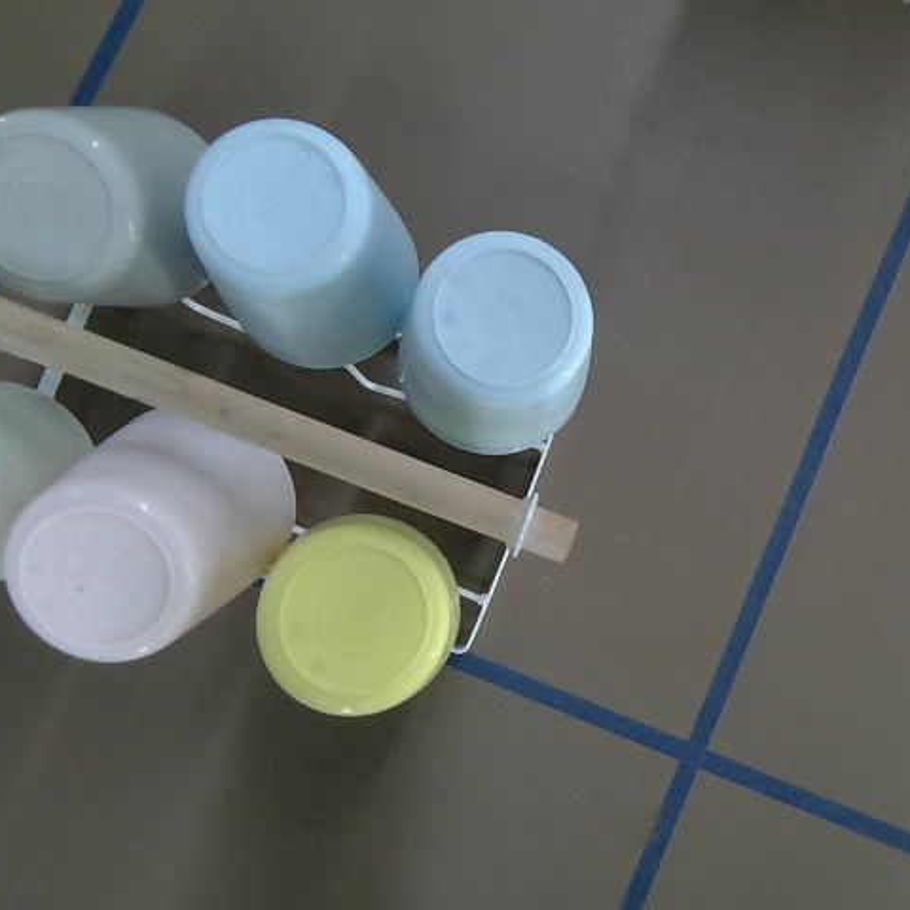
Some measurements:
A gripper closing on the yellow IKEA cup needs an opening of about 6 cm.
The camera sees the yellow IKEA cup at a depth of 26 cm.
